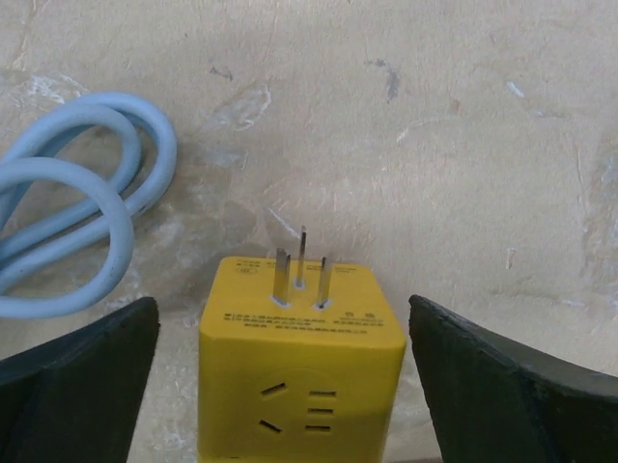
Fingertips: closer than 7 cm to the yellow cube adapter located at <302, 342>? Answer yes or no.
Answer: yes
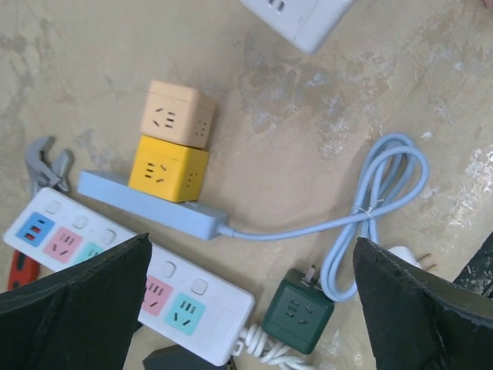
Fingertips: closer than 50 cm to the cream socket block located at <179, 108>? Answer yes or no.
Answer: yes
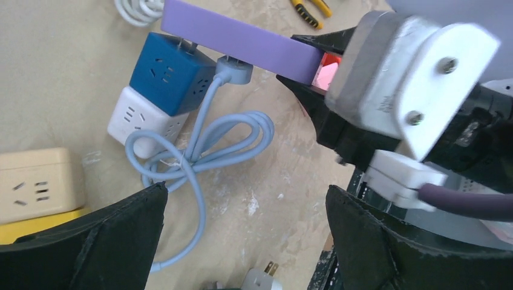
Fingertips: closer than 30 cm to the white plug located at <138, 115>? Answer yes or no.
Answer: yes
